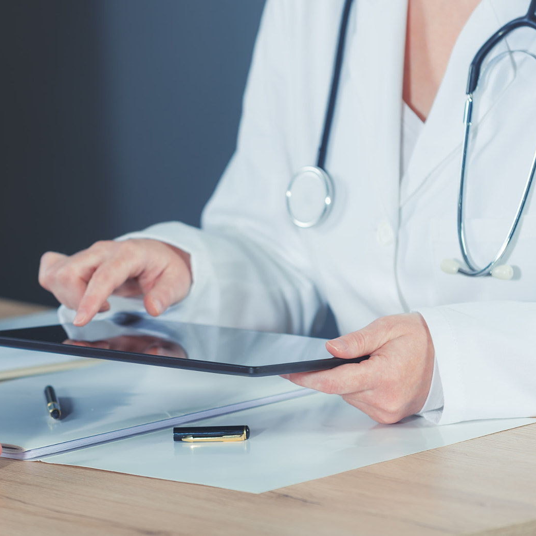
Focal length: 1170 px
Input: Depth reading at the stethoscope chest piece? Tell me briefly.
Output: The depth of the stethoscope chest piece is 0.914 m.
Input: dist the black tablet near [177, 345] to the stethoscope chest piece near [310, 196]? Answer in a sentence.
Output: The Euclidean distance from the black tablet near [177, 345] to the stethoscope chest piece near [310, 196] measures 0.256 m.
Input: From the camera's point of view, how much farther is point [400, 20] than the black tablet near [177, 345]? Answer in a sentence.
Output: Point [400, 20] sits deeper in the scene than the black tablet near [177, 345], by 0.176 m.
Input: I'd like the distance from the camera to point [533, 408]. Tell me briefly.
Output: Point [533, 408] lies at roughly 0.711 m from the camera.
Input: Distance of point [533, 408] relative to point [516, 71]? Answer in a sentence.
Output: The real-world distance between point [516, 71] and point [533, 408] is approximately 0.243 m.
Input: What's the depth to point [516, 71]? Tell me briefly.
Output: The camera sees point [516, 71] at a depth of 0.809 m.
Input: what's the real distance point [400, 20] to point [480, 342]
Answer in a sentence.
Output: The segment joining point [400, 20] and point [480, 342] has a length of 0.290 m.
